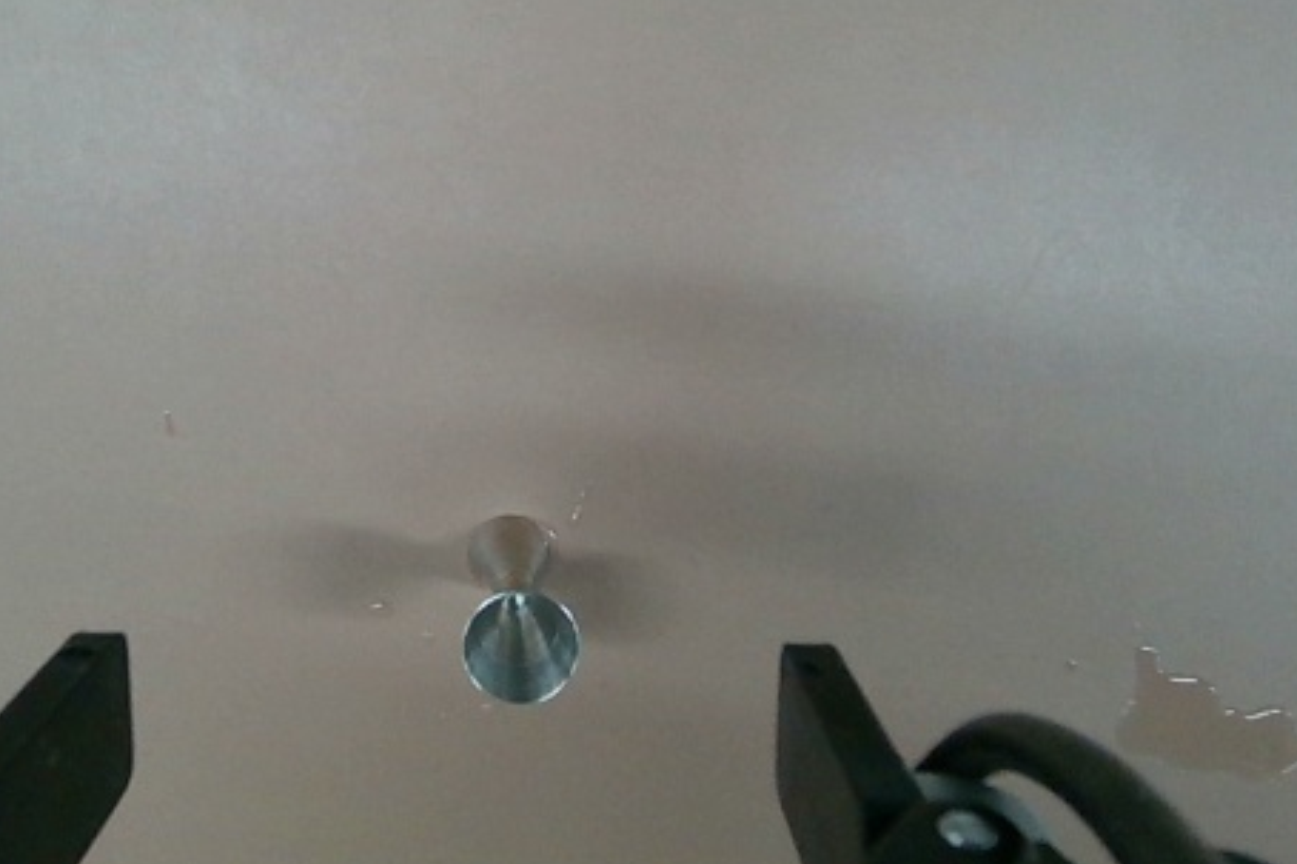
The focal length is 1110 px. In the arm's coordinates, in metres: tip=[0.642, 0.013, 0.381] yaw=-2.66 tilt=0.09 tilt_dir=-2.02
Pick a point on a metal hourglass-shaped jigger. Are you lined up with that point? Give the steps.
Metal hourglass-shaped jigger: at (520, 637)
Going straight down, the gripper lands at: (452, 377)
Gap right in the picture ≈ 0.026 m
Gap up in the picture ≈ -0.101 m
Picture right, in the arm's axes = (cos(yaw), sin(yaw)) = (cos(-2.66), sin(-2.66)) = (-0.886, -0.463)
Picture up, in the arm's axes = (-sin(yaw), cos(yaw)) = (0.463, -0.886)
Move = gap right × picture right + gap up × picture up = 0.026 × (-0.886, -0.463) + (-0.101) × (0.463, -0.886) = (-0.070, 0.077) m
New position = tip + move = (0.642, 0.013) + (-0.070, 0.077) = (0.572, 0.090) m
Distance to move = √((-0.070)² + 0.077²) = 0.104 m
Lined up (within 0.02 m)? 0.104 ≥ 0.02, so no
